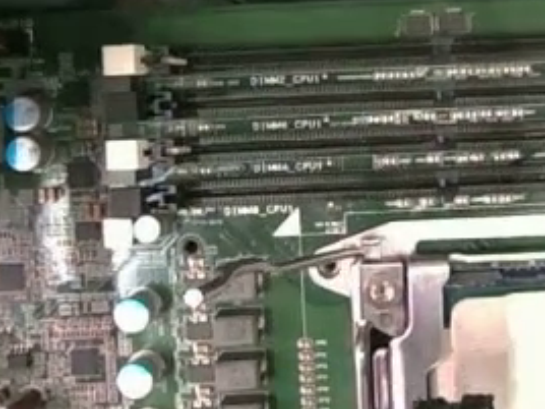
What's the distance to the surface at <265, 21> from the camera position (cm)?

Depth: 18.9 cm.

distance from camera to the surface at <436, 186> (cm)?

Estimated at 18.7 cm.

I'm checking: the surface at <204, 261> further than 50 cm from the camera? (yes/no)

no

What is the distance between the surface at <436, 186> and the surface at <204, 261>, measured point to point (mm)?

Around 57 mm, point to point.

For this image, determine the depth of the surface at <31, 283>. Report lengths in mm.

It's roughly 203 mm from the lens.

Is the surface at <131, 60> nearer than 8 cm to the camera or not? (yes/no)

no

